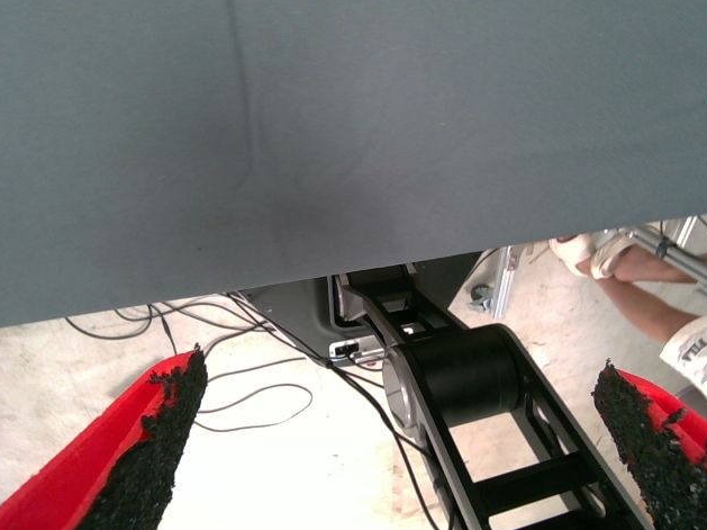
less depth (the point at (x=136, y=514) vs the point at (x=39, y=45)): the point at (x=136, y=514)
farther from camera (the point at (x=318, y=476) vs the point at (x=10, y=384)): the point at (x=318, y=476)
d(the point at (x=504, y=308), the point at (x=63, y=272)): 1417 mm
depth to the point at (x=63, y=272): 220 mm
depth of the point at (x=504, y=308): 1469 mm
